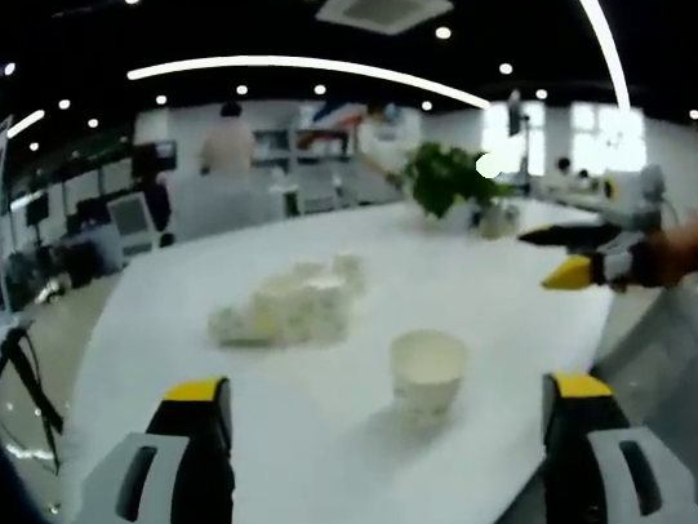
Which one is deeper in the image, the spot at <428, 102> or the spot at <570, 145>?
Options: the spot at <428, 102> | the spot at <570, 145>
the spot at <428, 102>
Check: the spot at <423, 244> nearer than 2000 millimetres to camera?
Options: Yes | No
Yes
which is deeper the spot at <466, 398> or the spot at <417, 453>
Options: the spot at <466, 398> | the spot at <417, 453>
the spot at <466, 398>
I wonder if the spot at <365, 390> is further away from the camera than the spot at <283, 365>.
Options: No | Yes
No
